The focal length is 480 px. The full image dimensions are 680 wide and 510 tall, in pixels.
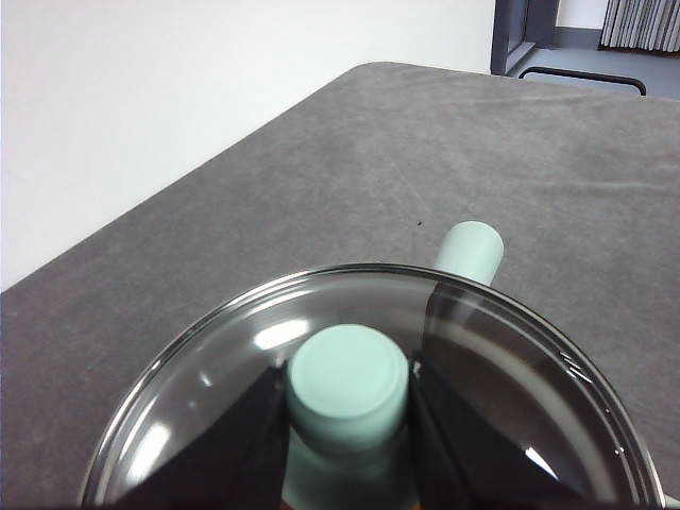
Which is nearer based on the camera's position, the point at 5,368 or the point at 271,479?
the point at 271,479

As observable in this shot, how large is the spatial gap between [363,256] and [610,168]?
0.283 m

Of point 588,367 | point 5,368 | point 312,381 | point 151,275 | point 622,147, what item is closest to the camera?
point 312,381

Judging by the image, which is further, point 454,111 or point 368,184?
point 454,111

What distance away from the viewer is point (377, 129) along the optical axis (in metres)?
0.620

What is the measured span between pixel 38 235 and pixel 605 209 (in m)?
0.530

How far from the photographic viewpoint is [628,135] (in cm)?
55.1

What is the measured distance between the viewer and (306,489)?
4.61 inches

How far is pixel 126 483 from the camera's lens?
14.9cm

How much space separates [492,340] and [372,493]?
93 mm

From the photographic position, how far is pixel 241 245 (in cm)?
46.0

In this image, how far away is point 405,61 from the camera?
931 mm

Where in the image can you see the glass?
[203, 415]

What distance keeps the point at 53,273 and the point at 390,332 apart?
0.388 metres

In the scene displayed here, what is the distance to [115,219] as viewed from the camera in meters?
0.515

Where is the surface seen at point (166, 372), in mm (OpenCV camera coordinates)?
(-65, 42, 173)

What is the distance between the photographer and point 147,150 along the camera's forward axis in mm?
524

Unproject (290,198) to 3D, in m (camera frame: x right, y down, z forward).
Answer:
(-0.061, -0.062, 0.516)
